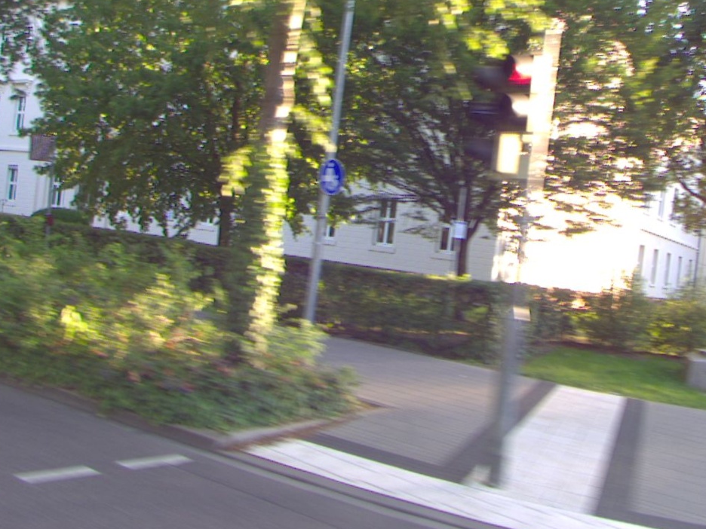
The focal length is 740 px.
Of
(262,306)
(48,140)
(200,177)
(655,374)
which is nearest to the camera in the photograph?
(262,306)

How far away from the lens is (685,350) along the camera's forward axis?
14952 millimetres

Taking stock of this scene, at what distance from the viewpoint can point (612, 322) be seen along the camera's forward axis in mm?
14512

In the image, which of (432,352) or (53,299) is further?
(432,352)

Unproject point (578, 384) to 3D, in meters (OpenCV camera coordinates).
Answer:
(3.30, 1.69, 10.60)

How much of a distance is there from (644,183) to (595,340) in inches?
140

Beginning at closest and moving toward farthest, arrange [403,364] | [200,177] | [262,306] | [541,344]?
[262,306] → [403,364] → [541,344] → [200,177]

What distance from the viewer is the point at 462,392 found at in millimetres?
8995

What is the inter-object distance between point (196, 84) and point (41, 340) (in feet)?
34.0

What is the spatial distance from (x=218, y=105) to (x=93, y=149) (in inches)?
138

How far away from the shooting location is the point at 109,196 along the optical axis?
1892cm

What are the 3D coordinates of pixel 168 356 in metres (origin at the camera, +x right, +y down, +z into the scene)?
(-1.75, 0.84, 7.27)

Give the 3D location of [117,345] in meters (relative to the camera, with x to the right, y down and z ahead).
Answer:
(-2.10, 0.70, 6.88)

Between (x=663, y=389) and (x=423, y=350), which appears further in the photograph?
(x=423, y=350)

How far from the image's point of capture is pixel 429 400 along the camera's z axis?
27.5 ft

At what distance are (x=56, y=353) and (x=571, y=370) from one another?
785cm

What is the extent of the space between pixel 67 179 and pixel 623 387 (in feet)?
48.2

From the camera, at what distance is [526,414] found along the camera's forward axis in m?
8.17

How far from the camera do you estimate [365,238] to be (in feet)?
100

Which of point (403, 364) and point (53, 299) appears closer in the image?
point (53, 299)

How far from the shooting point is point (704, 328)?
1466cm

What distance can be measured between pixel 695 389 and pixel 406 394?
5786 millimetres

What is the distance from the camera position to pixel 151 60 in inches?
706
